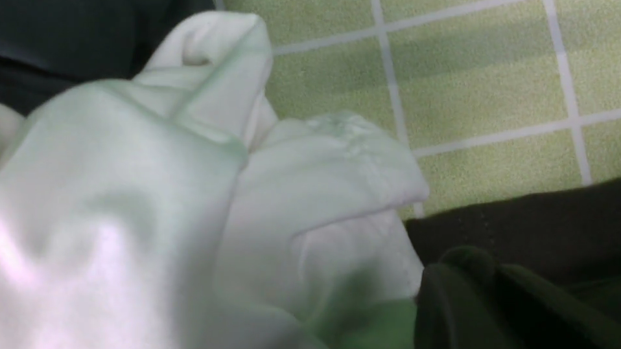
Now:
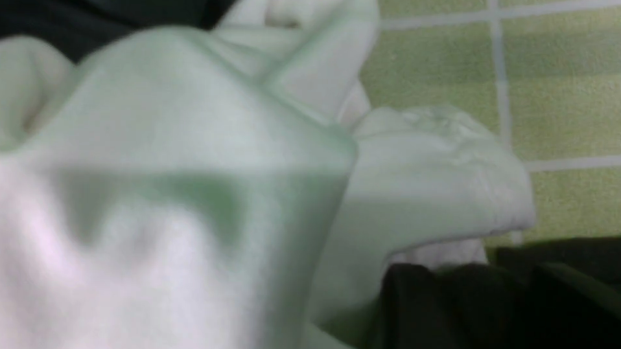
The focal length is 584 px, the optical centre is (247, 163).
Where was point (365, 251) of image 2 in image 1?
[275, 237]
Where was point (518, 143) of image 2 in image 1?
[414, 134]
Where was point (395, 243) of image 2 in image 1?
[301, 228]
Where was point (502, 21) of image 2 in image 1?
[388, 33]
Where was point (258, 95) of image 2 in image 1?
[162, 128]
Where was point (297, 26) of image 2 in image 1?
[208, 62]
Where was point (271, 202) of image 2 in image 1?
[175, 206]
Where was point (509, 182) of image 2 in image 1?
[398, 167]
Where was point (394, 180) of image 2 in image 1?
[296, 178]
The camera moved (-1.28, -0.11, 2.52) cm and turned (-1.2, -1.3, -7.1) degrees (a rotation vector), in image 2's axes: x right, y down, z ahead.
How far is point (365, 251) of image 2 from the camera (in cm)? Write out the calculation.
Match in image 1: (275, 237)
Lens distortion: small
Corrected for the turn = (275, 237) rotated by (1.2, 1.3, 7.1) degrees = (280, 228)
Shift in x = 280 - 365 = -85 px
Pixels from centre = 280 - 247 = 33 px
Depth = (focal length * move right - pixels from centre * move ahead) / shift = (584 * (-1.28) - 33 * 2.52) / (-85) = (-747.52 - 83.16) / (-85) = -830.68 / (-85) = 9.8 cm
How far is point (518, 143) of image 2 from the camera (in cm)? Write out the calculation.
Match in image 1: (414, 134)
Lens distortion: small
Corrected for the turn = (414, 134) rotated by (1.2, 1.3, 7.1) degrees = (432, 143)
Shift in x = 432 - 518 = -86 px
Pixels from centre = 432 - 247 = 185 px
Depth = (focal length * move right - pixels from centre * move ahead) / shift = (584 * (-1.28) - 185 * 2.52) / (-86) = (-747.52 - 466.2) / (-86) = -1213.72 / (-86) = 14.1 cm
